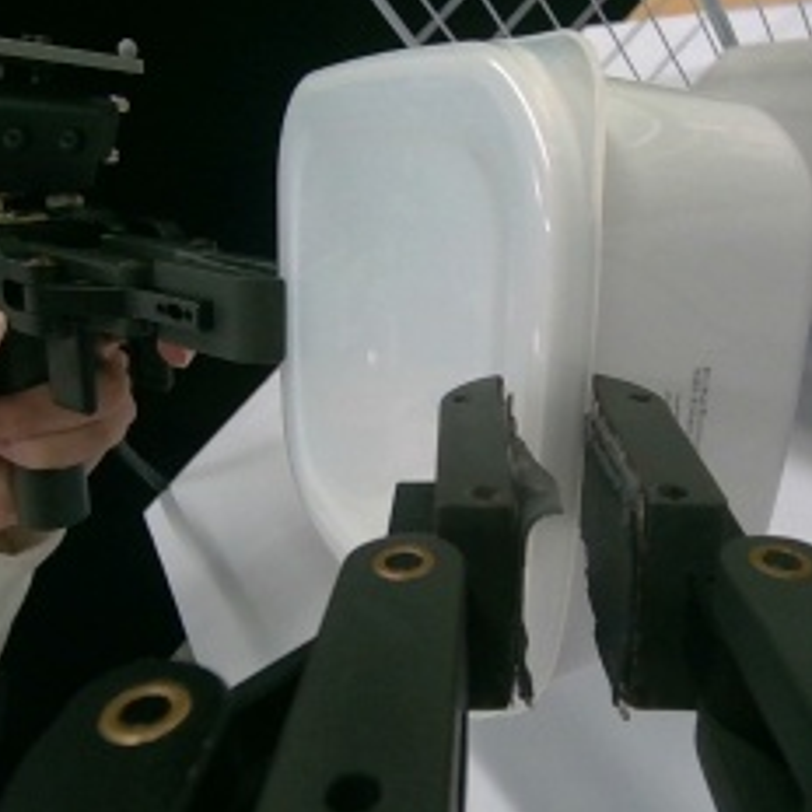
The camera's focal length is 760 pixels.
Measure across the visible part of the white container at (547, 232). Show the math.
Physical size ≈ 12.7 cm
Opposite edges: (288, 358), (799, 358)
Size in pixels = 799 − 288 = 511 px
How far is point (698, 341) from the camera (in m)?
0.14
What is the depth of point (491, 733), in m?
0.27
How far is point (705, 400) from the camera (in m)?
0.15
